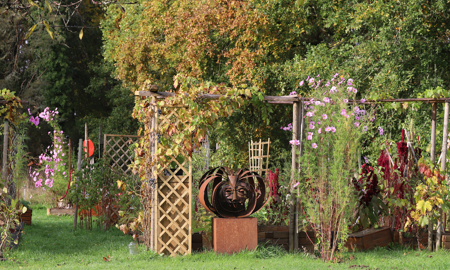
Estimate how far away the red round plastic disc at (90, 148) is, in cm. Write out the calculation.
Edges: (83, 141), (90, 156)
Real size ~ 33.4 cm
Size in pixels = sqrt((90 - 83)**2 + (156 - 141)**2) = 17 px
Focal length ~ 880 px
Depth = focal length * real size / size in pixels = 880 * 33.4 / 17 = 1728.9 cm
